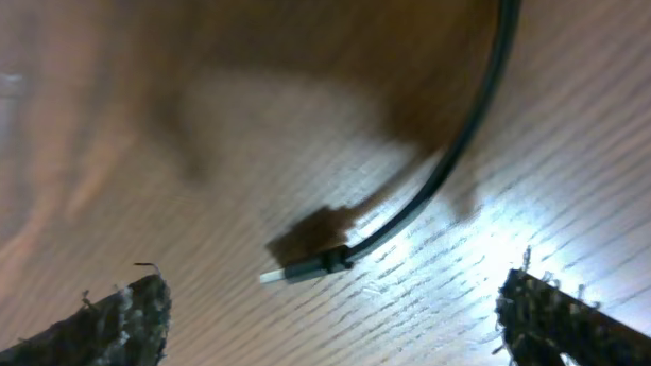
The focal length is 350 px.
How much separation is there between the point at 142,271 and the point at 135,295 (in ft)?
0.249

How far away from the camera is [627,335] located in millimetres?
61

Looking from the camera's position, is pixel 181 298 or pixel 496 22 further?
pixel 181 298

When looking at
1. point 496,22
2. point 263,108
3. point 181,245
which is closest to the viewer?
point 496,22

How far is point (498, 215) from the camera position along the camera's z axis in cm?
11.1

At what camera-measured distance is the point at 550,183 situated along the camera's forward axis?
0.341 feet

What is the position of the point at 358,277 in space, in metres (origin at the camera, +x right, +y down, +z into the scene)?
(0.012, 0.036, 0.130)

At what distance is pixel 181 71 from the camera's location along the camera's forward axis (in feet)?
0.356

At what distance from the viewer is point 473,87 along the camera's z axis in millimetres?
96

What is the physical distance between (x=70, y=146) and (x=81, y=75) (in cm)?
2.9

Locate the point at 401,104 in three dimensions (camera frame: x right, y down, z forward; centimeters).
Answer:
(2.3, -2.3, 10.2)

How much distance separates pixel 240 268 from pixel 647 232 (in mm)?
139

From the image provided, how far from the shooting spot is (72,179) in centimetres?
13.4

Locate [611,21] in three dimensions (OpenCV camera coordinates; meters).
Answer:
(0.071, -0.040, 0.085)

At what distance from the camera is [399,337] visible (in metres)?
0.140

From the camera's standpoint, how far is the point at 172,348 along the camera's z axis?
16.8cm

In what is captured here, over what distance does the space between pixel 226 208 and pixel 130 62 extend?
0.190ft

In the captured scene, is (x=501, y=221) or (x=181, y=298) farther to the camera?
(x=181, y=298)

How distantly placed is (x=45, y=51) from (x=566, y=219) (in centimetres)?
17.8

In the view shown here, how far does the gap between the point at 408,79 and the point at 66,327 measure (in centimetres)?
9.8

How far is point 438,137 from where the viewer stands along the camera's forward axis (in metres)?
0.104

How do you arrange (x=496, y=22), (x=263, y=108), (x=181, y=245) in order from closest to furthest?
(x=496, y=22), (x=263, y=108), (x=181, y=245)

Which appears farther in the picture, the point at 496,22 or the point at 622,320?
the point at 622,320
